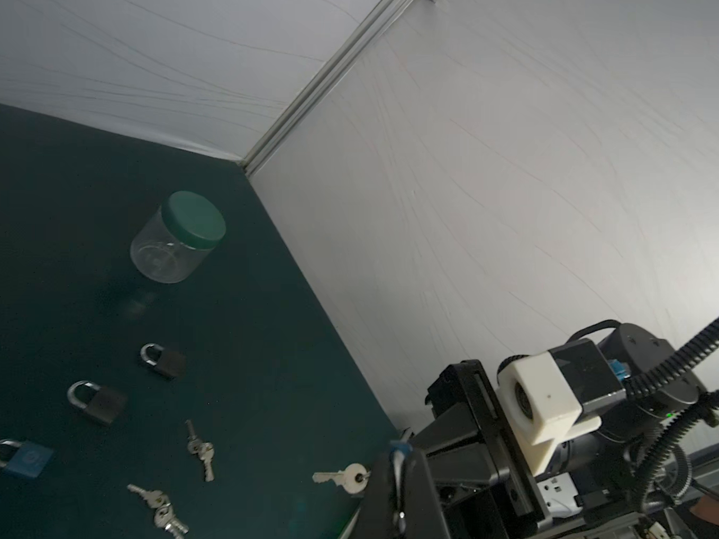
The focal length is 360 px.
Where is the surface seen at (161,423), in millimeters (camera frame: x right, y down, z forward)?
(-232, 172, 447)

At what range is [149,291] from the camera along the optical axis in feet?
1.763

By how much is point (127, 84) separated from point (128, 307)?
1.166 ft

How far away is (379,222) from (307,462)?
1.562ft

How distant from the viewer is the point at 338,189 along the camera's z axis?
0.859m

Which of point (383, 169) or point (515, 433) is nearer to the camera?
point (515, 433)

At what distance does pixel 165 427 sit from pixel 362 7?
77.8cm

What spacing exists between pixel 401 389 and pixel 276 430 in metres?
0.348

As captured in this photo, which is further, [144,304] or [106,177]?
[106,177]

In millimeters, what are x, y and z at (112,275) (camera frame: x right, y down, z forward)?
(-325, 8, 509)

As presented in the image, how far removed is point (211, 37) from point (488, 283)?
65.0 cm

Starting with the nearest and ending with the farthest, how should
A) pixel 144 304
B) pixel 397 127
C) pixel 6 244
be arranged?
pixel 6 244, pixel 144 304, pixel 397 127

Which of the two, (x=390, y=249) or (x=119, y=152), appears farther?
(x=390, y=249)

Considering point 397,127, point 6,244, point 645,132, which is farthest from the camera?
point 397,127

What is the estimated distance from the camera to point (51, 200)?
0.508 m

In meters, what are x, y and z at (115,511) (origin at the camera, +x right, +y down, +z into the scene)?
(-0.237, 0.224, 0.372)

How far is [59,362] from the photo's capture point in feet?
1.349

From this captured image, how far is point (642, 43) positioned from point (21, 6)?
0.901 meters

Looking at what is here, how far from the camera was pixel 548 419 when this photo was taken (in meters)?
0.149

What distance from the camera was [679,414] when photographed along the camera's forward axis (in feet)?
0.701

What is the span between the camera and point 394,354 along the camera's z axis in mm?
823

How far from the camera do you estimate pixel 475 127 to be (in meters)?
0.710

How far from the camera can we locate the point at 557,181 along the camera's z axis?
0.646m
